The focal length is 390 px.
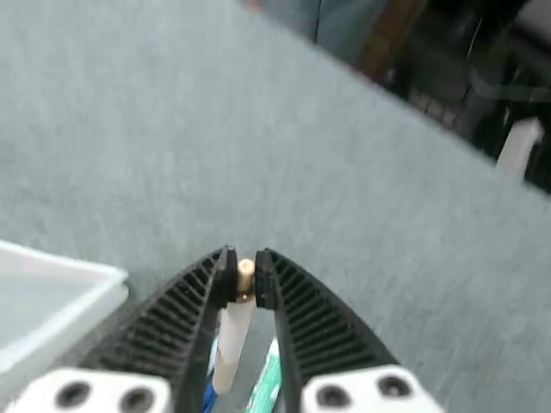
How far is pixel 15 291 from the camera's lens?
1.015ft

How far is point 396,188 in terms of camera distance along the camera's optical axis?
1.275 feet

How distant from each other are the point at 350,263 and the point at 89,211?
235 millimetres

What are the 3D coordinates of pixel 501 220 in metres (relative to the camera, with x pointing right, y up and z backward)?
(0.231, -0.018, -0.393)

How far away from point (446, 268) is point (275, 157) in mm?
193

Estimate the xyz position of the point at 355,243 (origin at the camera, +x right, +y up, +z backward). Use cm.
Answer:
(7.9, -3.9, -36.4)

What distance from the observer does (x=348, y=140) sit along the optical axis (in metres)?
0.398

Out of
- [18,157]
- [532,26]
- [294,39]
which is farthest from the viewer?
[532,26]

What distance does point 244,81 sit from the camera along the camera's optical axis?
0.403m

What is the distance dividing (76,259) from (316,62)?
305mm

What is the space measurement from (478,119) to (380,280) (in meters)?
1.164

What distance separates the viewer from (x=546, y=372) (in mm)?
349

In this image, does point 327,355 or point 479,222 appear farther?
point 479,222

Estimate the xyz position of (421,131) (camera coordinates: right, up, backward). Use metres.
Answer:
(0.159, 0.075, -0.414)

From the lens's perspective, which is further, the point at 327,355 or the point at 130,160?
the point at 130,160

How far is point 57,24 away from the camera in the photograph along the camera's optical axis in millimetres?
394

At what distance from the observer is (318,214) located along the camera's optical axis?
0.368 meters

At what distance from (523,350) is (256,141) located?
1.022 feet

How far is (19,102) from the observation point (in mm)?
361

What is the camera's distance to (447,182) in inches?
15.69

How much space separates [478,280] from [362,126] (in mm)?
186

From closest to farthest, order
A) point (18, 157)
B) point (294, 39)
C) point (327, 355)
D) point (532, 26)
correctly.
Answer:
point (327, 355) → point (18, 157) → point (294, 39) → point (532, 26)
